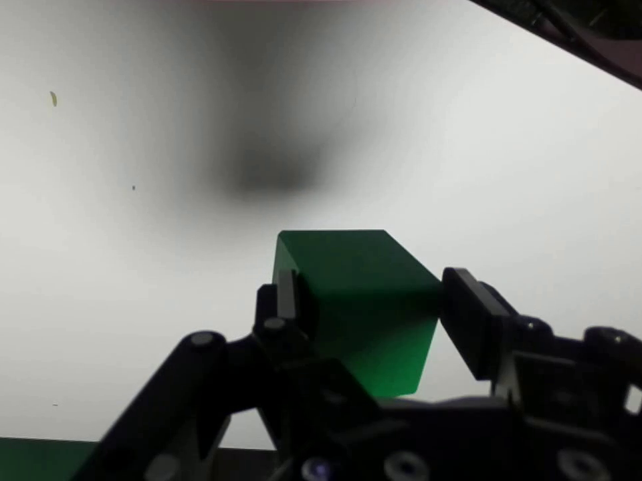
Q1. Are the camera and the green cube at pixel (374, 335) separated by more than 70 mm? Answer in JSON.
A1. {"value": true}

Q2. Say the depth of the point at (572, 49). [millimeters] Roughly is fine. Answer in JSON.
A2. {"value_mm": 332}

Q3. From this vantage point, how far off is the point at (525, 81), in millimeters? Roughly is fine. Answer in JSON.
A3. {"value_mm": 340}

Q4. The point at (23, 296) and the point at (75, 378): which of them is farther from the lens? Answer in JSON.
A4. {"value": "point at (75, 378)"}

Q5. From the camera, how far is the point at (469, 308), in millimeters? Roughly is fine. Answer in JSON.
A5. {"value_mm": 150}

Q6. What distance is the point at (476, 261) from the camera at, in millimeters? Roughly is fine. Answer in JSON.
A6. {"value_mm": 489}

